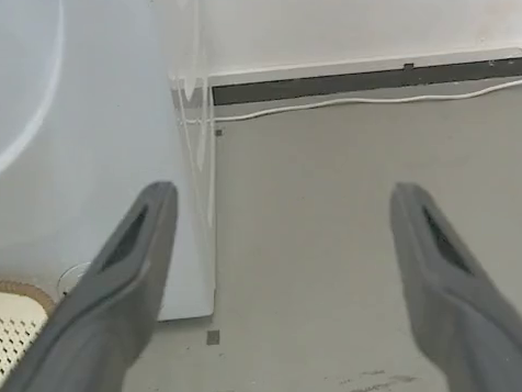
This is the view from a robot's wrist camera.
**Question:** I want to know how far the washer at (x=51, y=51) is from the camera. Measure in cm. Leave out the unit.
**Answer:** 45.0

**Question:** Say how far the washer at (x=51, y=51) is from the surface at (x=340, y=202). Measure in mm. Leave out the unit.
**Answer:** 522

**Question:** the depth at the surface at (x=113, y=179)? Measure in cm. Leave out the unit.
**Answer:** 52.3

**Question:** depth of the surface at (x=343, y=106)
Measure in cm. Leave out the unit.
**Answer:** 106.5

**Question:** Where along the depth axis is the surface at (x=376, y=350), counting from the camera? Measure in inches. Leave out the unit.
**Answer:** 25.7

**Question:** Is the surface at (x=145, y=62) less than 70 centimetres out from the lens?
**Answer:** yes

